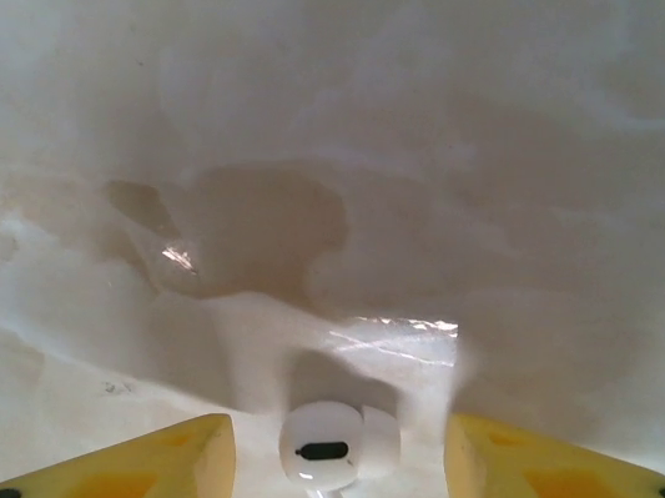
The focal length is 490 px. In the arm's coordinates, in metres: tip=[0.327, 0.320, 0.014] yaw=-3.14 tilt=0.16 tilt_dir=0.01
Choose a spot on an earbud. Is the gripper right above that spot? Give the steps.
Earbud: pixel (332, 446)
Spot straight below the gripper: (340, 437)
Offset right in the picture ≈ -0.001 m
Offset up in the picture ≈ 0.005 m
Picture right, in the arm's axes = (cos(yaw), sin(yaw)) = (cos(-3.14), sin(-3.14)) = (-1.000, -0.002)
Picture up, in the arm's axes = (-sin(yaw), cos(yaw)) = (0.002, -1.000)
Move = offset right × picture right + offset up × picture up = -0.001 × (-1.000, -0.002) + 0.005 × (0.002, -1.000) = (0.001, -0.005) m
Goal = tip + move = (0.327, 0.320) + (0.001, -0.005) = (0.328, 0.315) m
Distance to move = √(0.001² + (-0.005)²) = 0.005 m
Lined up (within 0.02 m)? 0.005 < 0.02, so yes
